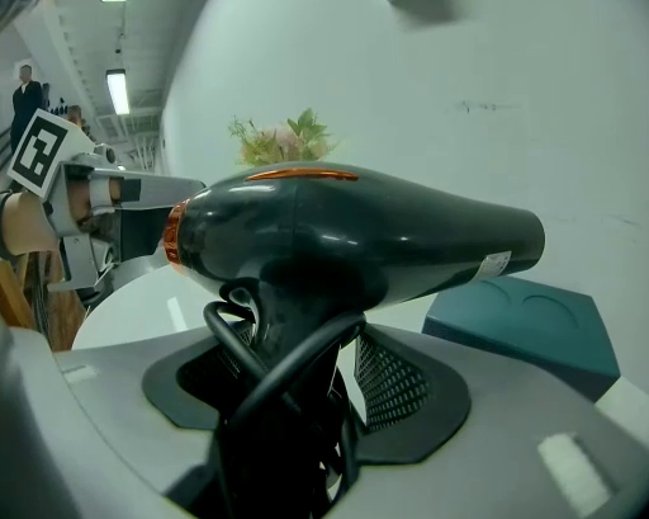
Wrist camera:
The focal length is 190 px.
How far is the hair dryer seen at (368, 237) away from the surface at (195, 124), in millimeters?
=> Somewhere around 1456 millimeters.
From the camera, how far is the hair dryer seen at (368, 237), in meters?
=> Looks like 0.078 meters.
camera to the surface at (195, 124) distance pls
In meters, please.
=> About 0.893 meters.
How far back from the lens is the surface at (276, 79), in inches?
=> 14.8 inches or so.
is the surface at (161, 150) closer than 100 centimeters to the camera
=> No.
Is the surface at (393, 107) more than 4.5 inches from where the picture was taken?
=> Yes.
